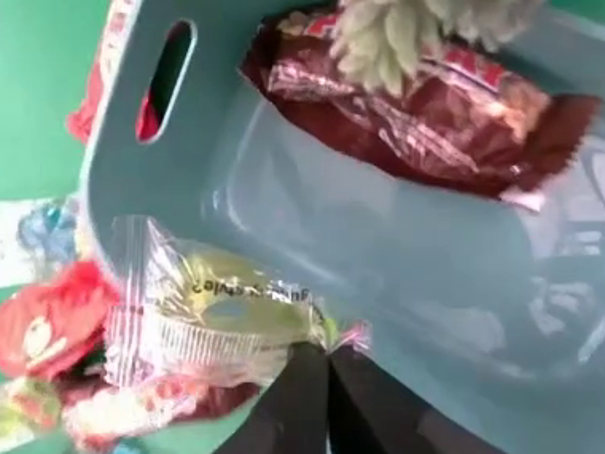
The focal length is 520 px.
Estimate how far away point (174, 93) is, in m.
0.150
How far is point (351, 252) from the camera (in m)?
0.170
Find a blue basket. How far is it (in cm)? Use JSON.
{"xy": [575, 320], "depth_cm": 15.0}
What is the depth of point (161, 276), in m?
0.103
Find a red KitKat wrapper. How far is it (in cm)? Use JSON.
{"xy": [475, 134], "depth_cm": 13.5}
